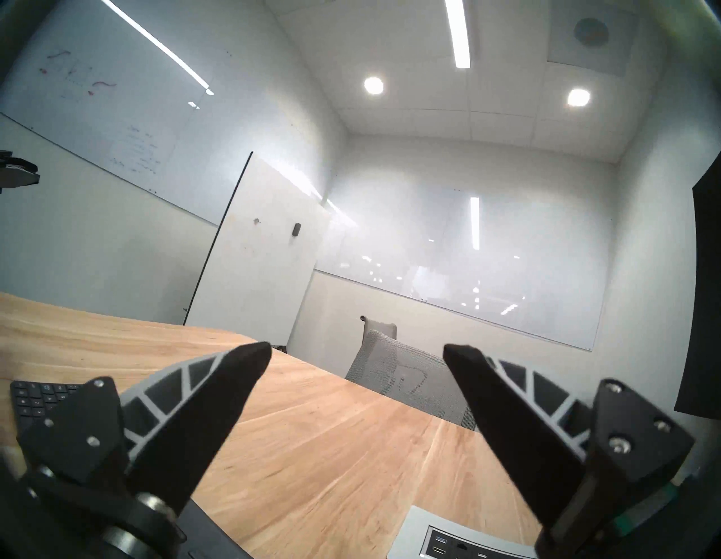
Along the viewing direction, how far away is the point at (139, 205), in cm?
Somewhere near 161.7 centimeters.

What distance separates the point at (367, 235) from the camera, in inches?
Estimated at 120.6 inches.

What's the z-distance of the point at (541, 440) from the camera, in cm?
Its depth is about 5.8 centimeters.

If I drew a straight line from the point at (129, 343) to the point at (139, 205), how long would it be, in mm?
Estimated: 1580 millimeters.

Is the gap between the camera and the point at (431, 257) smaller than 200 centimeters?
No.

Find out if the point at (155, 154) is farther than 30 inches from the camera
Yes.

